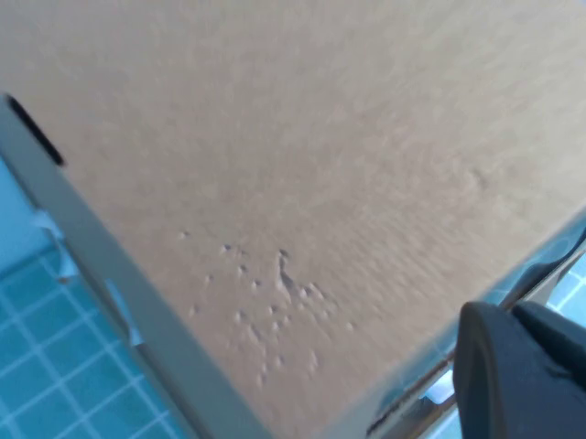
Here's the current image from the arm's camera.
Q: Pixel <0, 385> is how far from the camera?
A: 0.499 m.
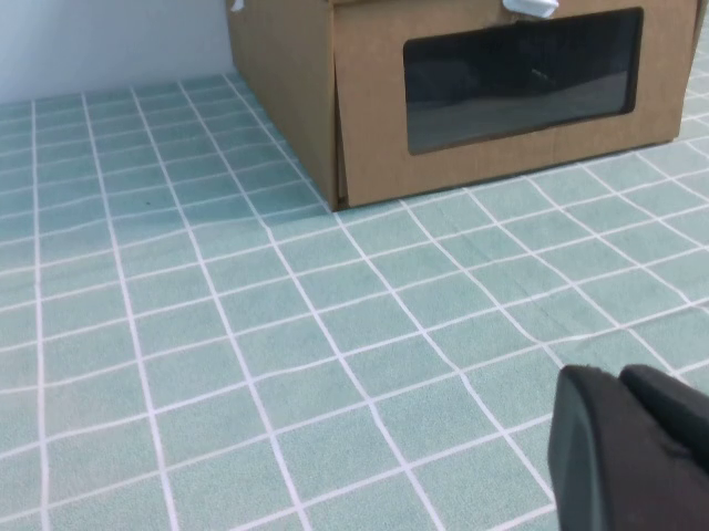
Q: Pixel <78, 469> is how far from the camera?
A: 0.298 m.
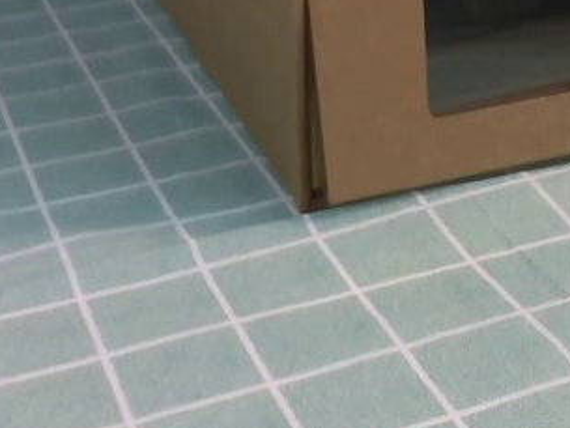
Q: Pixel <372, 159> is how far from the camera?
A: 0.465 m.
